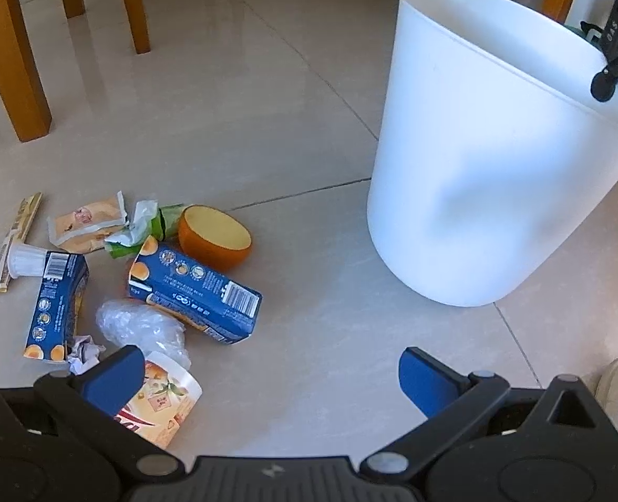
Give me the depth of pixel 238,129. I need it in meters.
0.510 m

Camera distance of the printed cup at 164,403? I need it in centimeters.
26.2 cm

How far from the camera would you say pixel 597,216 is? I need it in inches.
21.1 in

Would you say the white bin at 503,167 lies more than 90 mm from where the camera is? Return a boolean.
true

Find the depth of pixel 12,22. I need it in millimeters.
328 mm

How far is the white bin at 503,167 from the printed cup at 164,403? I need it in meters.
0.293 m

